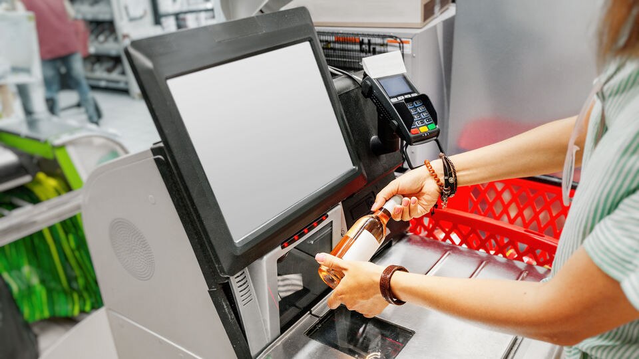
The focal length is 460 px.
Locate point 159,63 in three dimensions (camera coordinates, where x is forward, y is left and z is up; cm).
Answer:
(79, 27, 20)

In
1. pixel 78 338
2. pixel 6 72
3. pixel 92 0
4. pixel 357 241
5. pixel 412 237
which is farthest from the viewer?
pixel 92 0

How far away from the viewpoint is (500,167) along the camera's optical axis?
1.14m

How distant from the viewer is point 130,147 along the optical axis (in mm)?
4949

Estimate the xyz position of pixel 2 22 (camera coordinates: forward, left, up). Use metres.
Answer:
(3.63, 2.48, 1.23)

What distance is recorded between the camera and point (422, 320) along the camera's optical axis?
1.12 meters

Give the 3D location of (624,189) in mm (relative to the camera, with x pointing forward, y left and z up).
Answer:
(601, -395, -13)

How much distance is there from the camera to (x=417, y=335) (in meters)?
1.08

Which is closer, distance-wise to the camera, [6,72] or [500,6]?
[500,6]

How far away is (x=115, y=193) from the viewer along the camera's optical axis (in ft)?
3.31

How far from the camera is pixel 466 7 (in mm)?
1608

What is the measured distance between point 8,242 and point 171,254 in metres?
1.50

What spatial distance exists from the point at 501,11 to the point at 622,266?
4.00 ft

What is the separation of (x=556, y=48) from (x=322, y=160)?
0.93m

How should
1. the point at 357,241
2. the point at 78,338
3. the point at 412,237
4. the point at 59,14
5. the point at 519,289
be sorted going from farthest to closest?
the point at 59,14 → the point at 78,338 → the point at 412,237 → the point at 357,241 → the point at 519,289

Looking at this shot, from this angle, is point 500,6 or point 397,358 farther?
point 500,6

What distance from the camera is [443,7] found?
176 cm

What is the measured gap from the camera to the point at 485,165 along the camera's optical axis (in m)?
1.17

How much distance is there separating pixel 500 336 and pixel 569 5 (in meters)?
1.03

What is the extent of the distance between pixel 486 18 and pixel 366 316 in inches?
45.1

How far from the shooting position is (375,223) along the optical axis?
112 cm

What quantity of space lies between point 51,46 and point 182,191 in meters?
4.95

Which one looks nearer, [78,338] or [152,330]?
[152,330]
